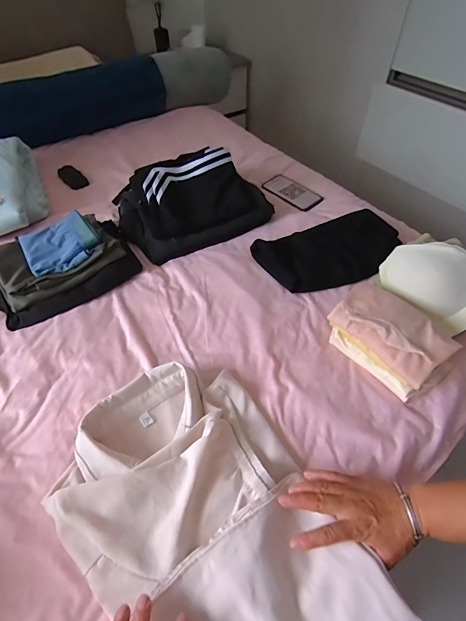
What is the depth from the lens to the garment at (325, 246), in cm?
77.3
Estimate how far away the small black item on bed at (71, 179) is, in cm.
103.0
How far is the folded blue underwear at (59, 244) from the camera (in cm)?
73.3
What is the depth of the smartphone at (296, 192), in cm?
95.6
